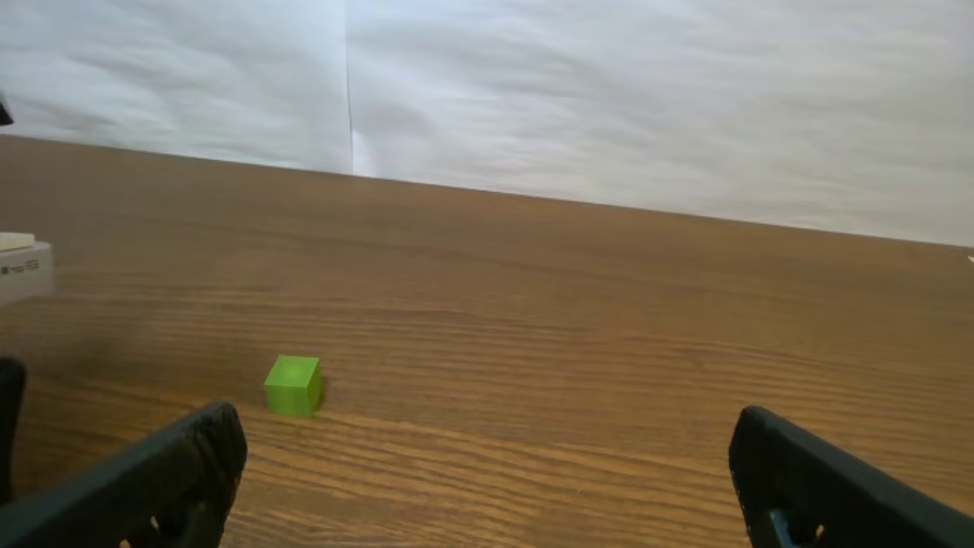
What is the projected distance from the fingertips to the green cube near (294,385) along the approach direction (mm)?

162 mm

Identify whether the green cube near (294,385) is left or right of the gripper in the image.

Left

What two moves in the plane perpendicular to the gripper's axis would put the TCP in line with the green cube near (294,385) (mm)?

Left by 120 mm, then down by 129 mm

